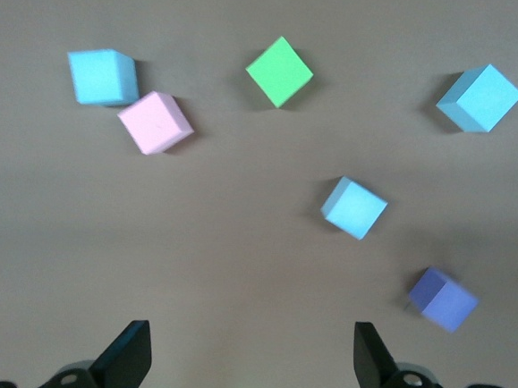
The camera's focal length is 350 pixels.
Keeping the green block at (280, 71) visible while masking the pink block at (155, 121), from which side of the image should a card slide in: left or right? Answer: left
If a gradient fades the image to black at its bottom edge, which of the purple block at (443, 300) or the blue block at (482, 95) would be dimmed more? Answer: the purple block
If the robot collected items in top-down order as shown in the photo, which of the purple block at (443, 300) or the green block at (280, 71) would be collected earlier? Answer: the green block
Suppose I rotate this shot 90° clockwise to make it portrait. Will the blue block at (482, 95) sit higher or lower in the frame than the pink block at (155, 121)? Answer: lower
